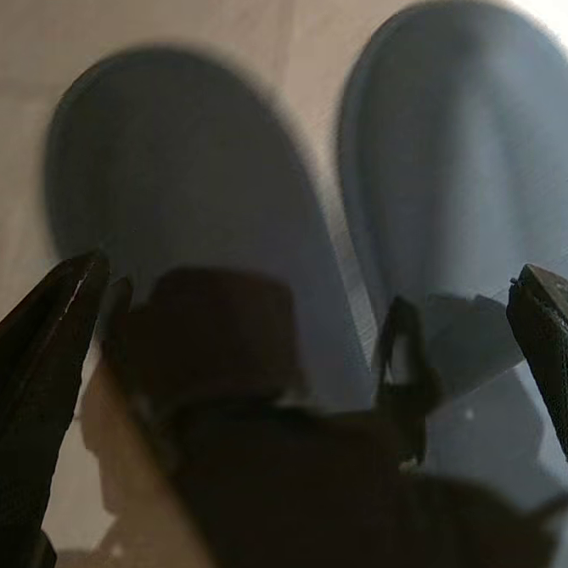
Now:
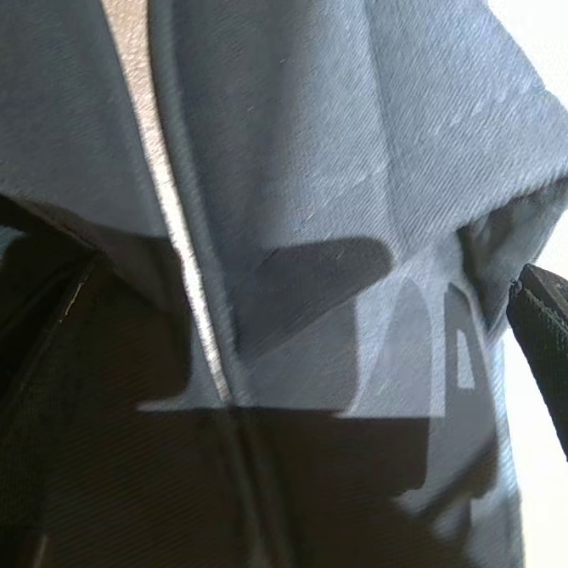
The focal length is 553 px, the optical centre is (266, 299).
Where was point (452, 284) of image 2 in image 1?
out of view
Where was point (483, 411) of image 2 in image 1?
out of view
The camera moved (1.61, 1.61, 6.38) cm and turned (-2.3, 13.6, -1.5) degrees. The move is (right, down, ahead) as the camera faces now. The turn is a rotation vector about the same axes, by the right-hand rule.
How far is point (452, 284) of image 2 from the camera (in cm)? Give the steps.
In image 1: out of view, so can't triangulate
Depth ≈ 11.4 cm
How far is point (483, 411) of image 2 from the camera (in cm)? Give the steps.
In image 1: out of view, so can't triangulate
Depth ≈ 11.5 cm
